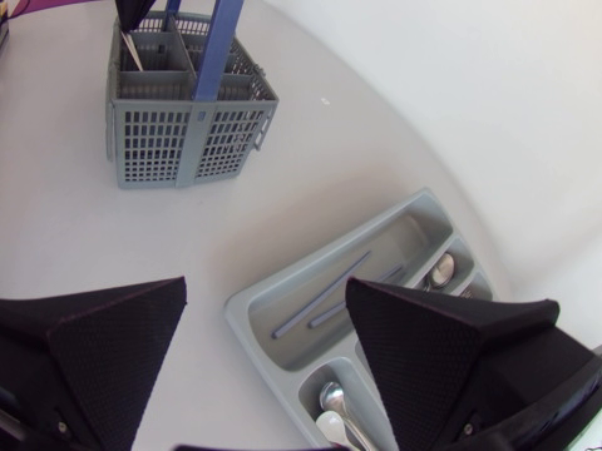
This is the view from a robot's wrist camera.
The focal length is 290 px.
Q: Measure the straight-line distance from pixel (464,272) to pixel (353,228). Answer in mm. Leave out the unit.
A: 196
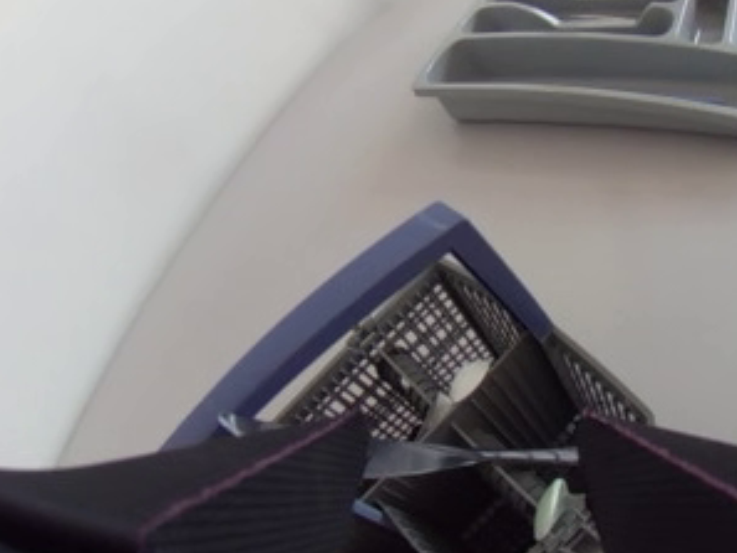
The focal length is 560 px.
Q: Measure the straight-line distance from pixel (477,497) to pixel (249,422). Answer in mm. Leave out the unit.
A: 185
